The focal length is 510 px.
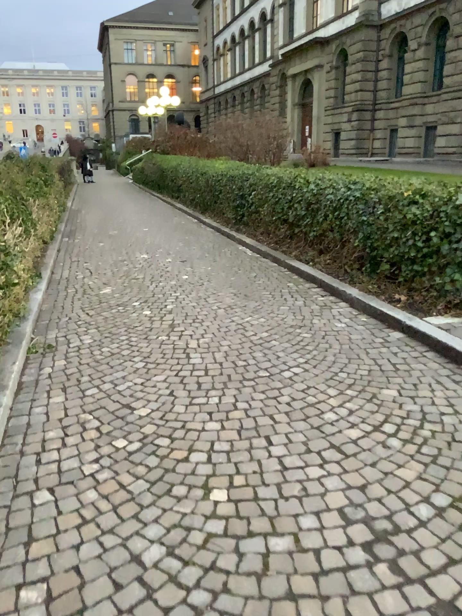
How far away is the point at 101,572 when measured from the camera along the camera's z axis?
1847 millimetres

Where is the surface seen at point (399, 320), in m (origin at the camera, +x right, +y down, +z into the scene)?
(1.45, 0.16, 4.36)

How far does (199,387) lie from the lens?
331cm

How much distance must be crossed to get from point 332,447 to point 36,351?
2452mm

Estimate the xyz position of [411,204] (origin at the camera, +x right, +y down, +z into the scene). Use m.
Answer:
(1.73, -0.92, 4.86)

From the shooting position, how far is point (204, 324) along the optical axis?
442cm

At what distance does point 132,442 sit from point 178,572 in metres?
0.94

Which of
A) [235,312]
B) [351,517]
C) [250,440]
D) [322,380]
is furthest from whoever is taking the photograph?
[235,312]

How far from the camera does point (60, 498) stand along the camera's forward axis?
225cm

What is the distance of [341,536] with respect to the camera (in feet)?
6.54

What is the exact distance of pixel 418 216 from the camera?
4645 millimetres

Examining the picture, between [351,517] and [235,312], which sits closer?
[351,517]

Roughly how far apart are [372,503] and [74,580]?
1232 mm

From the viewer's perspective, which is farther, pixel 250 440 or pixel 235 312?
pixel 235 312

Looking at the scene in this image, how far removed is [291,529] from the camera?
80.1 inches

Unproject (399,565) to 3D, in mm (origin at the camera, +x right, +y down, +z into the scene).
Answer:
(618, 964, 1855)

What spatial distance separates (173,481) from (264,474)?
1.41 feet

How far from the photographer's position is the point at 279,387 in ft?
10.8

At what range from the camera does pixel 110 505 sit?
7.21 feet

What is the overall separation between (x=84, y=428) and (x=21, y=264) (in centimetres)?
263

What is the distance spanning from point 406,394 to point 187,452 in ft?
4.73

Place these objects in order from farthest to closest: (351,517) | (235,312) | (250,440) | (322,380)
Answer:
(235,312) → (322,380) → (250,440) → (351,517)
